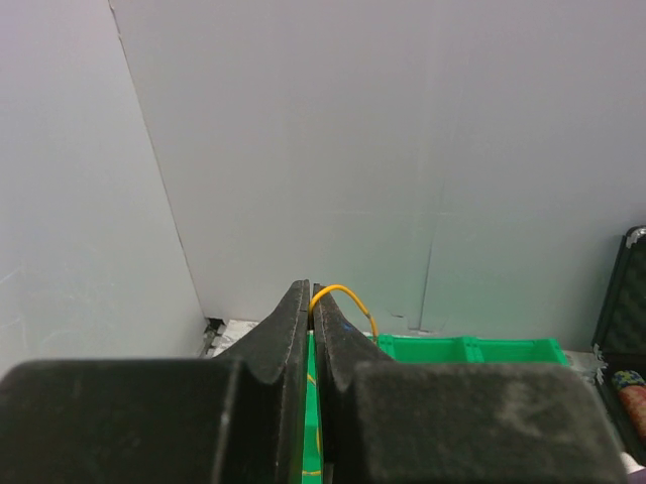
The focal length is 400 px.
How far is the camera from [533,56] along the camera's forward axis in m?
0.44

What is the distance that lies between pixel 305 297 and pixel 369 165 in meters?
0.45

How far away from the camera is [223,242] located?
656 mm

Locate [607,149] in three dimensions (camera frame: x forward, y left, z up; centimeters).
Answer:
(48.6, -36.3, 11.9)

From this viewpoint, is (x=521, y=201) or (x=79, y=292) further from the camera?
(x=521, y=201)

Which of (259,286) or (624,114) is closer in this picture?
(624,114)

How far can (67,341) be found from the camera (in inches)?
16.86

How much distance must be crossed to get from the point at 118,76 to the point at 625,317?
0.76 m

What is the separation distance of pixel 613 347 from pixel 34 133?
2.555 ft

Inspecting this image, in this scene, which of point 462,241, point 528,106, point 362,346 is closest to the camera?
point 362,346

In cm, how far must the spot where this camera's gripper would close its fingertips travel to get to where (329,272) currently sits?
51.0

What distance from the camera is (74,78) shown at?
422mm

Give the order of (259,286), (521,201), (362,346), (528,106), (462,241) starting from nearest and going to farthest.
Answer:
(362,346), (528,106), (521,201), (462,241), (259,286)

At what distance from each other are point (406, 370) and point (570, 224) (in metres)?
0.62

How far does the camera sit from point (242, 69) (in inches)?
19.60

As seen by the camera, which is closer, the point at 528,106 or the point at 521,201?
the point at 528,106

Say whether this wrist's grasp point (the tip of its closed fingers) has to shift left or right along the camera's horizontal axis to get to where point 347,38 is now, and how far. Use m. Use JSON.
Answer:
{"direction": "right", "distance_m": 0.040}

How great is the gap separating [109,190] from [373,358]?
49.2cm

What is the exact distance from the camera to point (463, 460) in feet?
0.10

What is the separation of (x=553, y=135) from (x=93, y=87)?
55.4 centimetres

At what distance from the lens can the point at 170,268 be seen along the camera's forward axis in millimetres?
636

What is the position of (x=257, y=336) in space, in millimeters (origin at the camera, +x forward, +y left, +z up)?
(92, 13, -21)

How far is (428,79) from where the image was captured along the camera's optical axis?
18.64 inches

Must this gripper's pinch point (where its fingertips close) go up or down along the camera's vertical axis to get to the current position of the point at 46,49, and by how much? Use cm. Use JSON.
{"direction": "up", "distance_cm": 21.1}

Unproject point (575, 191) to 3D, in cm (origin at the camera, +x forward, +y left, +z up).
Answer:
(52.0, -34.6, 7.3)

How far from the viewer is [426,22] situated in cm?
44.1

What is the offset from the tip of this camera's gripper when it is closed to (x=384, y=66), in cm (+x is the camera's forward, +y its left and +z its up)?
(32.3, -8.4, 23.4)
